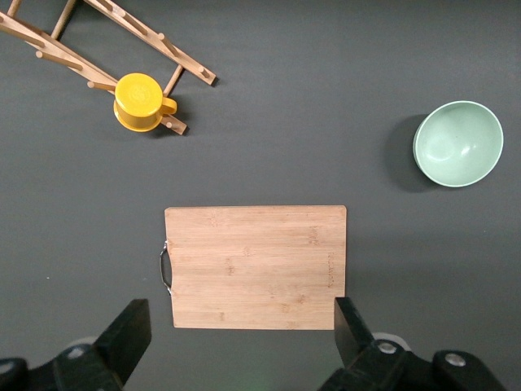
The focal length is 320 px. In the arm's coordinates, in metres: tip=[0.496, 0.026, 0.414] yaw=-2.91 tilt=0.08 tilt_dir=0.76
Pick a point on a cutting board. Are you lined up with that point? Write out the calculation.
Cutting board: at (254, 266)
Spot straight below the gripper: (273, 203)
Offset right in the picture ~ -0.037 m
Offset up in the picture ~ -0.117 m
Picture right, in the arm's axes = (cos(yaw), sin(yaw)) = (cos(-2.91), sin(-2.91)) = (-0.973, -0.230)
Picture up, in the arm's axes = (-sin(yaw), cos(yaw)) = (0.230, -0.973)
Move = offset right * picture right + offset up * picture up = -0.037 * (-0.973, -0.230) + (-0.117) * (0.230, -0.973) = (0.009, 0.122) m
Target = tip + move = (0.496, 0.026) + (0.009, 0.122) = (0.505, 0.148) m
Length of the move = sqrt(0.009**2 + 0.122**2) = 0.122 m
Lined up (within 0.02 m)? 0.122 >= 0.02, so no
